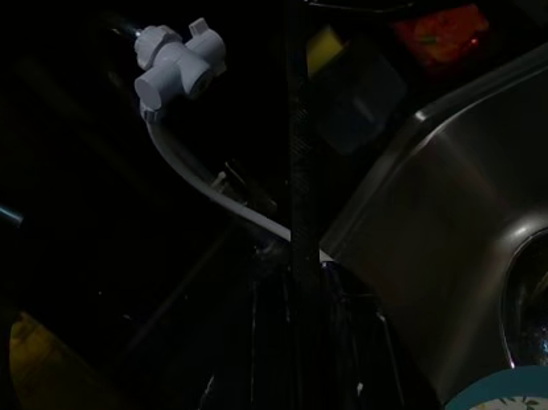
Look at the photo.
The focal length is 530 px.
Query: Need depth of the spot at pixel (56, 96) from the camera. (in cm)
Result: The depth is 56.1 centimeters.
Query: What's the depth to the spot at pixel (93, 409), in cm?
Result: Somewhere near 46.3 centimeters.
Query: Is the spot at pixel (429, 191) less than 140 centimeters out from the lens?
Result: Yes
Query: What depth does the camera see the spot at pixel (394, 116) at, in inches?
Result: The depth is 27.9 inches.
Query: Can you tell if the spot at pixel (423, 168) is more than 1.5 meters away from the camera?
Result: No
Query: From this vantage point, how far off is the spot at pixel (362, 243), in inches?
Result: Depth: 22.9 inches.
